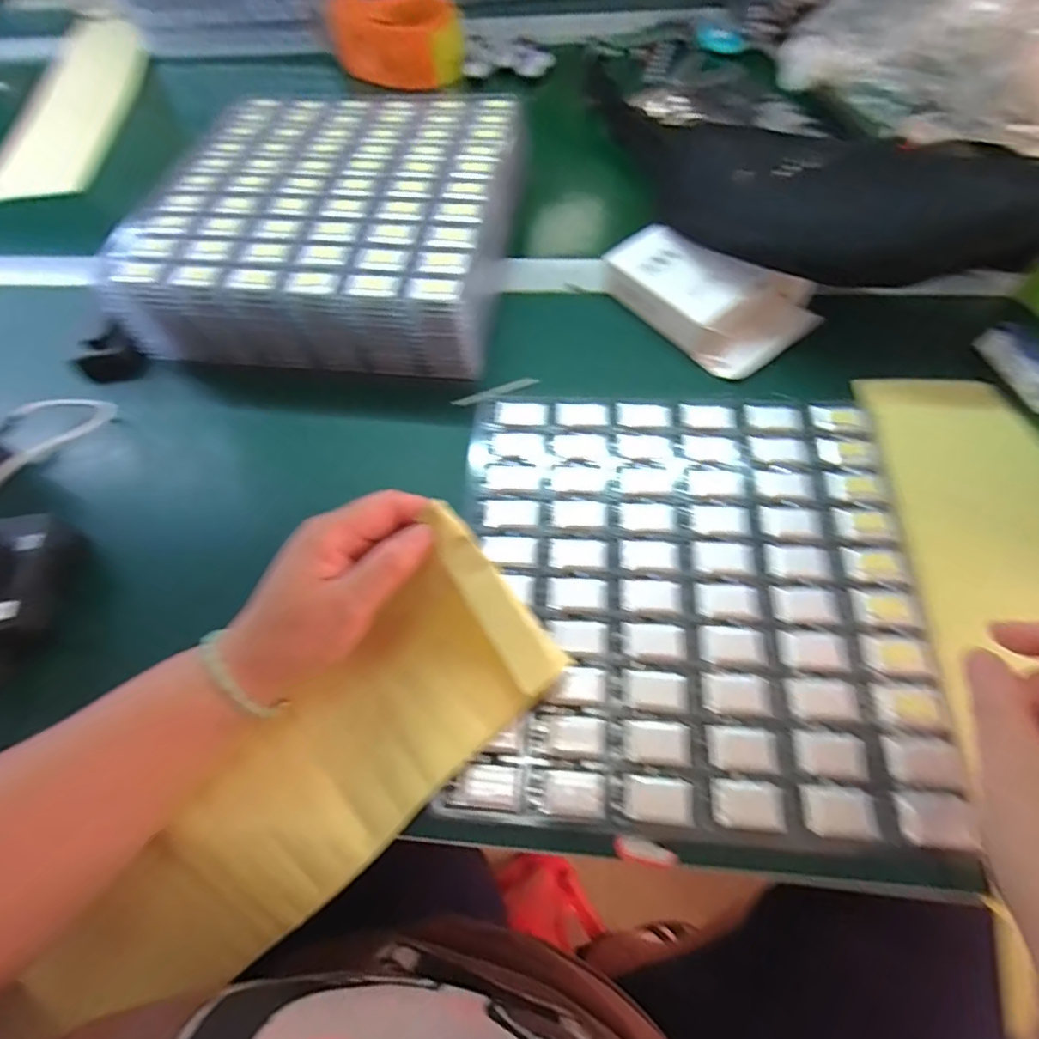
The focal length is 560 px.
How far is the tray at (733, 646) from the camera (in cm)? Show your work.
Opposite edges: (417, 827), (972, 827)
Physical span: about 32.6 cm
Span in the image = 972 - 417 = 555 px
Distance from the camera = focal length * physical span / span in the image = 560 * 32.6 / 555 = 32.9 cm
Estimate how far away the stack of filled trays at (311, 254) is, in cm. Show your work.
Opposite edges: (108, 238), (509, 235)
Physical span: about 32.8 cm
Span in the image = sqrt((509 - 108)^2 + (238 - 235)^2) = 401 px
Distance from the camera = focal length * physical span / span in the image = 560 * 32.8 / 401 = 45.8 cm
